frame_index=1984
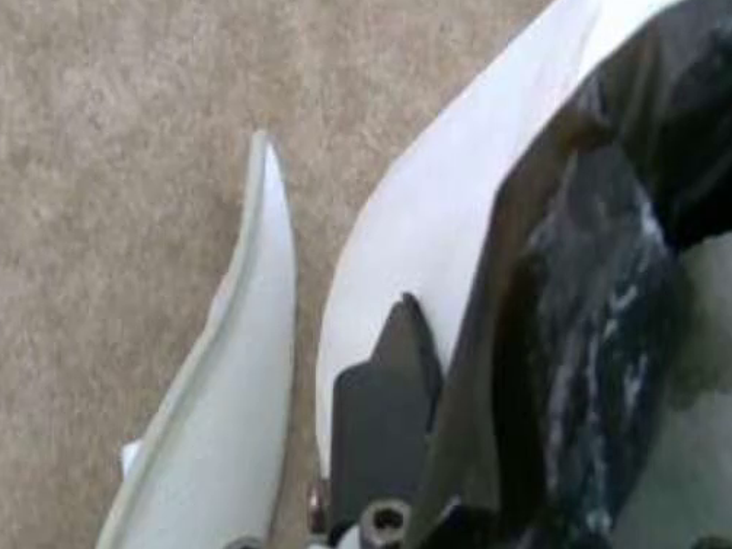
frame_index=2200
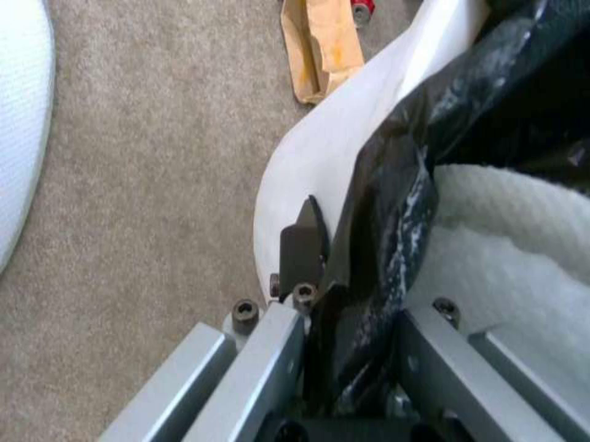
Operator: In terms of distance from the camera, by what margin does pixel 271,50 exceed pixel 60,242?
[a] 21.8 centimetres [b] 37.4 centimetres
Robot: [a] 21.8 centimetres
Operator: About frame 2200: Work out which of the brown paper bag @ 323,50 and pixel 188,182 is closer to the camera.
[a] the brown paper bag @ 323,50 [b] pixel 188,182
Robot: [b] pixel 188,182
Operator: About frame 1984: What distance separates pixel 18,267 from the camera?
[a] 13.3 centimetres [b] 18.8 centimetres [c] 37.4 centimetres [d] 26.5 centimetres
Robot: [c] 37.4 centimetres
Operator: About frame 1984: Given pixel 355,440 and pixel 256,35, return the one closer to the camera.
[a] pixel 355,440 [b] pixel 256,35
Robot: [a] pixel 355,440
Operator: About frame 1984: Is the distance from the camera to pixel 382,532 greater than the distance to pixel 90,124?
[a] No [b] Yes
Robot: [a] No
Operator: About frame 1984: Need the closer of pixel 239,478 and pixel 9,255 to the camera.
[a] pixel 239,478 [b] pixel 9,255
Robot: [a] pixel 239,478
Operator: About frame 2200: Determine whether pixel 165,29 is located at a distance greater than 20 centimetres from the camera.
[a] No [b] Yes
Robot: [b] Yes
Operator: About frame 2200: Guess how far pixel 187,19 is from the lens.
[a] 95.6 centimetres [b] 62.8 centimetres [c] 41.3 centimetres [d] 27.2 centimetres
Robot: [c] 41.3 centimetres
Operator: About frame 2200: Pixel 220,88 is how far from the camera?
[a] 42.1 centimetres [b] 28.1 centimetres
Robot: [a] 42.1 centimetres
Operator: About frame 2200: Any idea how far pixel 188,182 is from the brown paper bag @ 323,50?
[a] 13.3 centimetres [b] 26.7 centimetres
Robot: [b] 26.7 centimetres
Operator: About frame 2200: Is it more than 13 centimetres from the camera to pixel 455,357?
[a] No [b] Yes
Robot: [a] No
